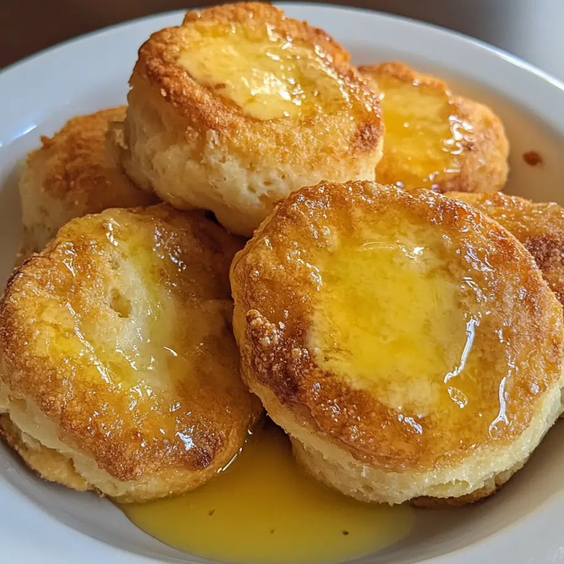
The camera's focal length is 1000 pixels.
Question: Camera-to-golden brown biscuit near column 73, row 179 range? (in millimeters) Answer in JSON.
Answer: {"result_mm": 258}

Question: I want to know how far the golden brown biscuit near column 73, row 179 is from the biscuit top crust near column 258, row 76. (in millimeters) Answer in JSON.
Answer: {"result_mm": 56}

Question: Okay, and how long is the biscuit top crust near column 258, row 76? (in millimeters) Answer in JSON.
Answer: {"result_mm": 59}

